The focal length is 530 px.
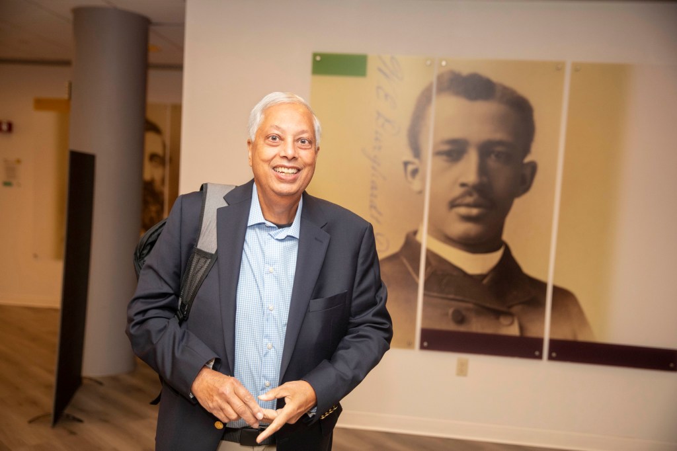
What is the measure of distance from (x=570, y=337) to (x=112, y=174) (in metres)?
3.70

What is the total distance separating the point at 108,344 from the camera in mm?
4445

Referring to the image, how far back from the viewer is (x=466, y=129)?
3484 mm

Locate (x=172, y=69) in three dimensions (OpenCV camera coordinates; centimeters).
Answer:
(-196, -184, 621)

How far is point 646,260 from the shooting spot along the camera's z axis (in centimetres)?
346

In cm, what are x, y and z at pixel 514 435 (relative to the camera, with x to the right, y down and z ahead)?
(121, 144, 361)

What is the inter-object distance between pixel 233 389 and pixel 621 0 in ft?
11.4

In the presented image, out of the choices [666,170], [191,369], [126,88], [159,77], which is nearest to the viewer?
[191,369]

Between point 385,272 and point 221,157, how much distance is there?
1.39 metres

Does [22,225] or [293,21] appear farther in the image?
[22,225]

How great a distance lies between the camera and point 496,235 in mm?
3512

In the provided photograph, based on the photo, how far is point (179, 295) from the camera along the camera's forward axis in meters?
1.47

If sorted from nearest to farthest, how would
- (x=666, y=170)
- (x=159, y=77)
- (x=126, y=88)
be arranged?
(x=666, y=170) < (x=126, y=88) < (x=159, y=77)

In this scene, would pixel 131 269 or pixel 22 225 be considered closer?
pixel 131 269

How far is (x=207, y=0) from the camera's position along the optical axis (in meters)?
3.57

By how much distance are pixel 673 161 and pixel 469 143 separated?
131cm

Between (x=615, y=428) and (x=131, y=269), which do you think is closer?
(x=615, y=428)

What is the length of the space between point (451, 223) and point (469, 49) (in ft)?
3.82

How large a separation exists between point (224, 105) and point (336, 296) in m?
2.50

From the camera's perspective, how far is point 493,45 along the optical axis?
11.4ft

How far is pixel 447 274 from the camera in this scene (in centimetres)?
358

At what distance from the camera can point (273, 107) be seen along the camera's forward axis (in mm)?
1469

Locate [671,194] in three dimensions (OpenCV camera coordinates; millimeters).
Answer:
(2166, -204, 3420)
